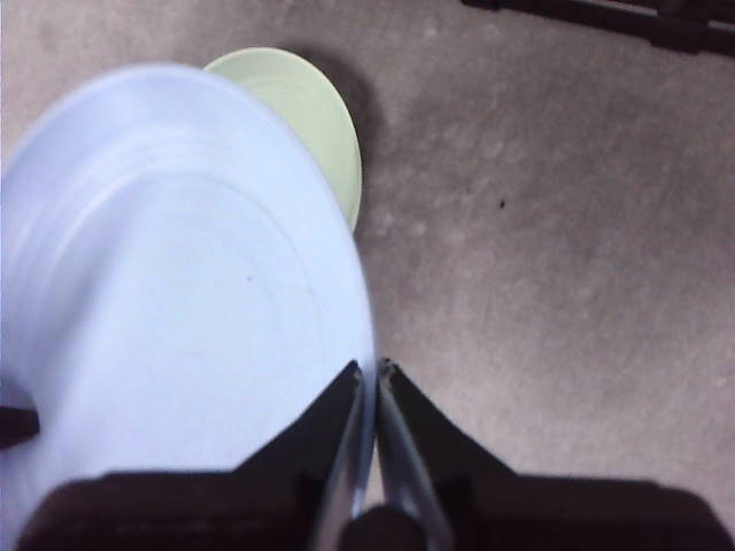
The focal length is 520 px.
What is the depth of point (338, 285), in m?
0.159
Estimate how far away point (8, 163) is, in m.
0.189
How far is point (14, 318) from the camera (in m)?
0.209
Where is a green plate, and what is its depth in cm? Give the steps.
Position in the image: (279, 77)
Edge pixels: (243, 49), (361, 178)
Size in pixels = √((361 − 243)² + (178 − 49)²) = 175 px
Actual size ≈ 12.9 cm
Depth = focal length × actual size ÷ size in pixels = 520 × 12.9 ÷ 175 = 38.3 cm
